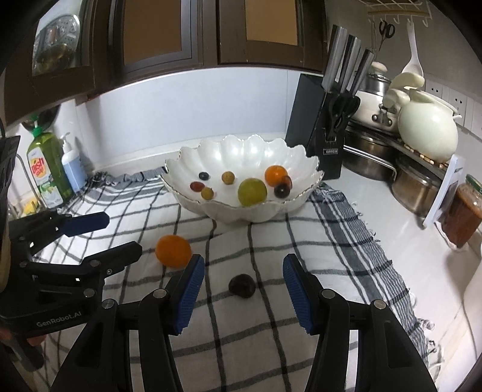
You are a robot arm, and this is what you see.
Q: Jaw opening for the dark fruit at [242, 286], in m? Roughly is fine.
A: ~0.03 m
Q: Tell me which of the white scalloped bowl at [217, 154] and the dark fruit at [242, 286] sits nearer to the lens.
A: the dark fruit
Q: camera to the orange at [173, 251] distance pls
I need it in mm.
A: ~206 mm
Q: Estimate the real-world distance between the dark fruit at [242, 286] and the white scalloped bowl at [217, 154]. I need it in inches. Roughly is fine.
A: ~13 in
